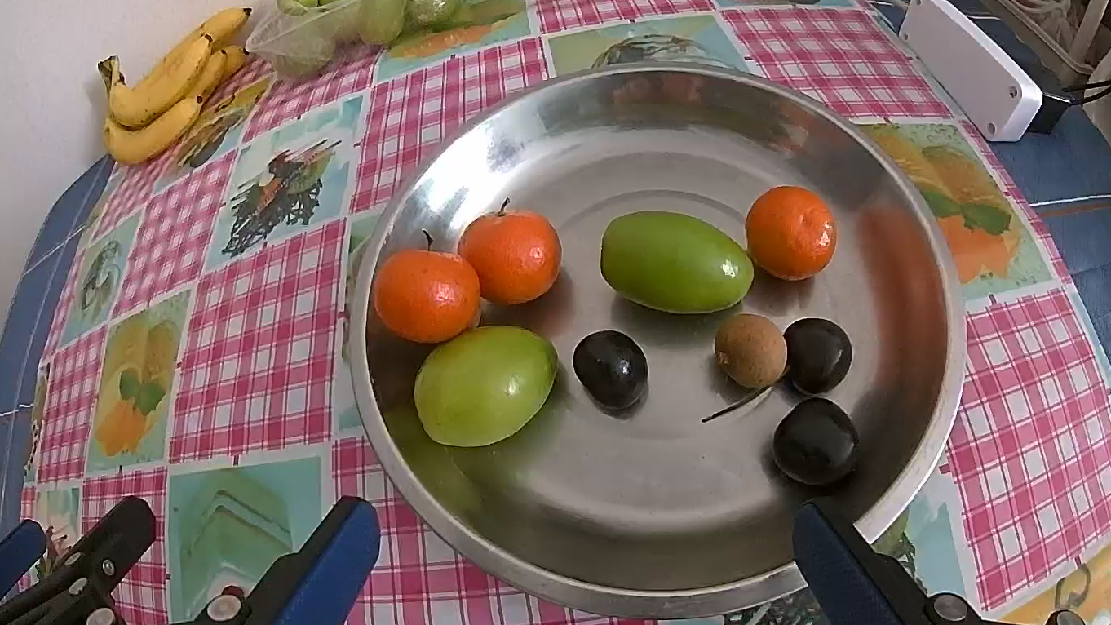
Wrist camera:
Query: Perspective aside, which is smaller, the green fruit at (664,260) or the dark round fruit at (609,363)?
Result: dark round fruit
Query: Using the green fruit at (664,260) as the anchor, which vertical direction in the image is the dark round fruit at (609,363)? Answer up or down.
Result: down
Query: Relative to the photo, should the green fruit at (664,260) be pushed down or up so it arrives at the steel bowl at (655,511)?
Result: down
